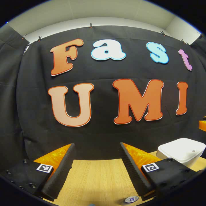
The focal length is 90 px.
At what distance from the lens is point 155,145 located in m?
0.561

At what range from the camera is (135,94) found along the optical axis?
1.751ft

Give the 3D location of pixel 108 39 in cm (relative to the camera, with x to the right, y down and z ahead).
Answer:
(5.5, -56.2, 54.4)

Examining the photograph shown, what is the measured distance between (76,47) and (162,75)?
2.156 ft

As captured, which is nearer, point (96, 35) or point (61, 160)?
point (61, 160)

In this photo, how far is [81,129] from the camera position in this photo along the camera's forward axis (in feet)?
1.760

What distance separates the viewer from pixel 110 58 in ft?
1.764

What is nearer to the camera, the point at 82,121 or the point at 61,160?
the point at 61,160

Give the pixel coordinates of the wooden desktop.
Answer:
[96,177]

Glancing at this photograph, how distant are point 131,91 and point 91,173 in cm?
64.8

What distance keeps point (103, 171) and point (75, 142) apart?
297 mm

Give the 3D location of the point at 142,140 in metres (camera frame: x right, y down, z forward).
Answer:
(0.284, 0.292, 0.553)

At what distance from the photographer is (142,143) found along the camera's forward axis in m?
0.555

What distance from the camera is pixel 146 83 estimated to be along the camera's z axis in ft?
1.780

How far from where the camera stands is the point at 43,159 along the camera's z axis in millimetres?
70

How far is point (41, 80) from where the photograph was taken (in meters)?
0.545

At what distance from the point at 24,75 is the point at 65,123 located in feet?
1.794
